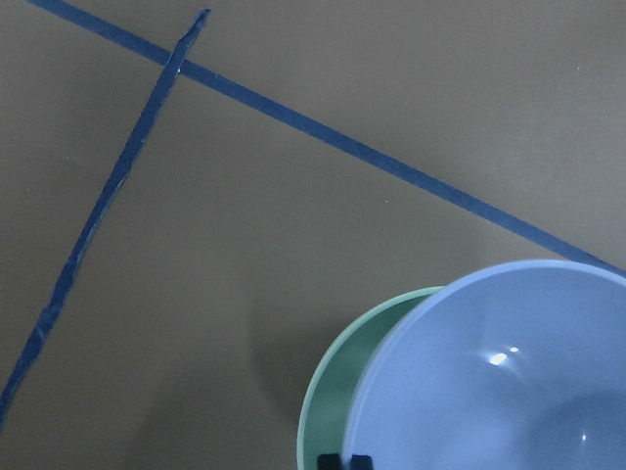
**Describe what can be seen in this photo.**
A shiny light blue bowl is in the lower right, partly covering a pale green round dish. Both are seen against a plain grey-brown surface. Two dark blue lines run across the surface and cross near the top left.

**What's the camera's distance to the blue bowl near (509,383)?**
20.7 centimetres

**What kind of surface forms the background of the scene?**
It is a flat, plain grey-brown surface marked with dark blue lines.

